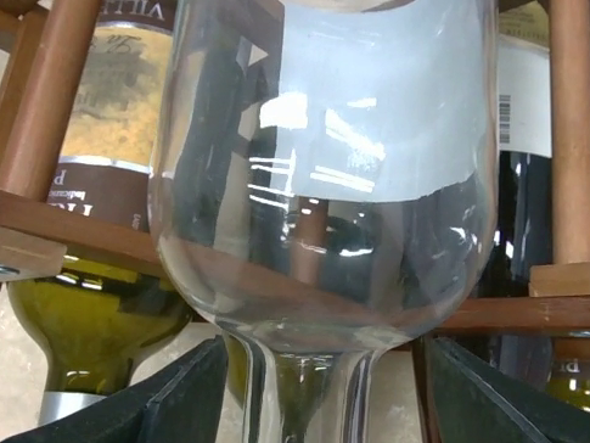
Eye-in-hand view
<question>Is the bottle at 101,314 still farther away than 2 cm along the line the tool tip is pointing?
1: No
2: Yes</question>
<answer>2</answer>
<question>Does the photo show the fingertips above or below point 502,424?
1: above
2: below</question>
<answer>1</answer>
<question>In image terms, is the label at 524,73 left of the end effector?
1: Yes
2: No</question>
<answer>2</answer>
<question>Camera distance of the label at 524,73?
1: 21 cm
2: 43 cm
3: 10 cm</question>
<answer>1</answer>
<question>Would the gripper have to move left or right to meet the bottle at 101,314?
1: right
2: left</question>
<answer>2</answer>
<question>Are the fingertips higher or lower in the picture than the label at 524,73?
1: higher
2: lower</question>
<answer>2</answer>
